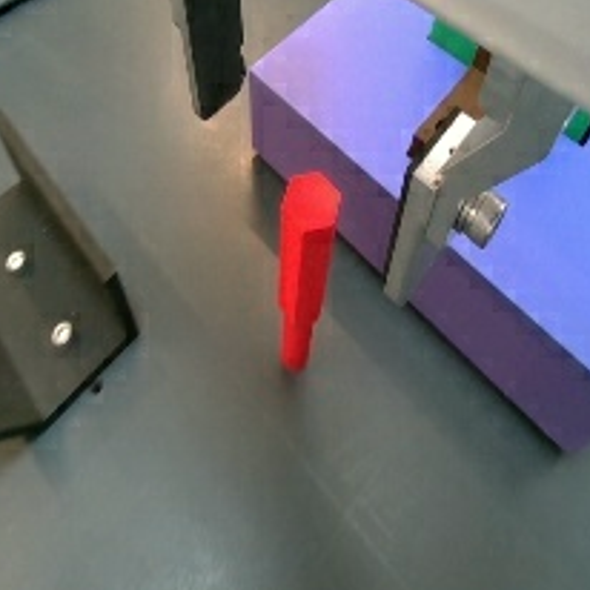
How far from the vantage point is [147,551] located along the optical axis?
0.676 ft

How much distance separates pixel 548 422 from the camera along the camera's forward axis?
0.228 metres

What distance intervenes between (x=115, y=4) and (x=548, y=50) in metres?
0.391

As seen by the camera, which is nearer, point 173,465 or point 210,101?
point 210,101

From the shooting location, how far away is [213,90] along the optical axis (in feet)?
0.548

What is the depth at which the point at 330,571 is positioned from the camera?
0.682 feet

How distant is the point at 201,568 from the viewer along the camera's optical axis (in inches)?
8.07

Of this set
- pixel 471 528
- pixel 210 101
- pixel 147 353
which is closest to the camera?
pixel 210 101

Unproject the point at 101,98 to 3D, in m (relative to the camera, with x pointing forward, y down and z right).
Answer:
(0.319, -0.109, -0.143)

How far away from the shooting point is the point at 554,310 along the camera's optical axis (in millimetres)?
205

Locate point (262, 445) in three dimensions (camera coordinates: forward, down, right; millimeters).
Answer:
(228, 57, -17)

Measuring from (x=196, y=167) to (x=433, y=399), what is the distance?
0.185 metres

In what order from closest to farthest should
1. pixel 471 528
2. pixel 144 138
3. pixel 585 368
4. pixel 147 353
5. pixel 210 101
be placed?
pixel 210 101 → pixel 585 368 → pixel 471 528 → pixel 147 353 → pixel 144 138

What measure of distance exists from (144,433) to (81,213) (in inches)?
4.77

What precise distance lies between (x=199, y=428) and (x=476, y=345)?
148mm

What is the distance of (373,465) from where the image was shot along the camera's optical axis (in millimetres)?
228

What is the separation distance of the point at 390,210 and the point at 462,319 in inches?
2.22

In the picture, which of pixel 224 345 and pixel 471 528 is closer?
pixel 471 528

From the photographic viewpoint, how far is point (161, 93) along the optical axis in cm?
32.5

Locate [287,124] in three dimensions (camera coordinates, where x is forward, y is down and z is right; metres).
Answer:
(0.261, -0.076, -0.004)

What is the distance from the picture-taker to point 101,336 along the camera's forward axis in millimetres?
241

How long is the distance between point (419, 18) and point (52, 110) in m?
0.261
